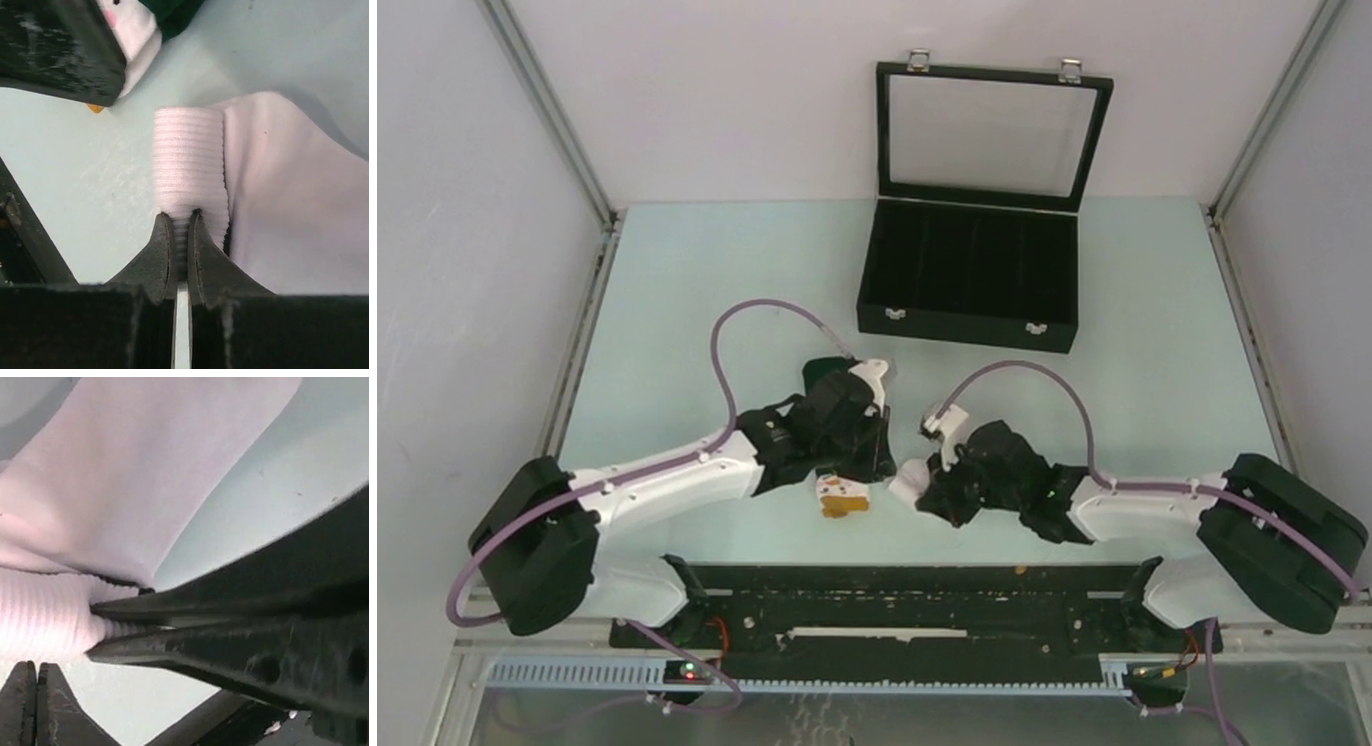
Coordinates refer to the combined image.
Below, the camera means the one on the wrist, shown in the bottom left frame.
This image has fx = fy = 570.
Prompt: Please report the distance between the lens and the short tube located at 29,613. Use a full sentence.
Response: The distance between the lens and the short tube located at 29,613 is 182 millimetres.

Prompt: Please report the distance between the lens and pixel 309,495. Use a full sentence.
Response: The distance between the lens and pixel 309,495 is 303 millimetres.

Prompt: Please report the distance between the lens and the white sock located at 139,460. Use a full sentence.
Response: The distance between the lens and the white sock located at 139,460 is 223 millimetres.

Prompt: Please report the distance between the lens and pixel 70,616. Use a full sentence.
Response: The distance between the lens and pixel 70,616 is 190 millimetres.

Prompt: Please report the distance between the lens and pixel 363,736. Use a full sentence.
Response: The distance between the lens and pixel 363,736 is 168 millimetres.

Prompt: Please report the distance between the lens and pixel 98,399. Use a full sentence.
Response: The distance between the lens and pixel 98,399 is 216 millimetres.

